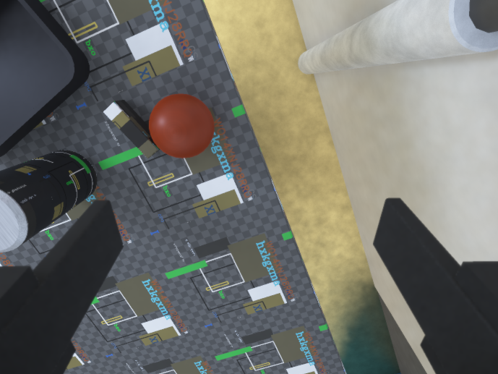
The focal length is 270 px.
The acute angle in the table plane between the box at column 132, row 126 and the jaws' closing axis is 51 deg.
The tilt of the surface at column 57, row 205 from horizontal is 90 deg.
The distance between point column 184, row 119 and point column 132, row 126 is 3.0 inches.
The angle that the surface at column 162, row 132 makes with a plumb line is 69 deg.
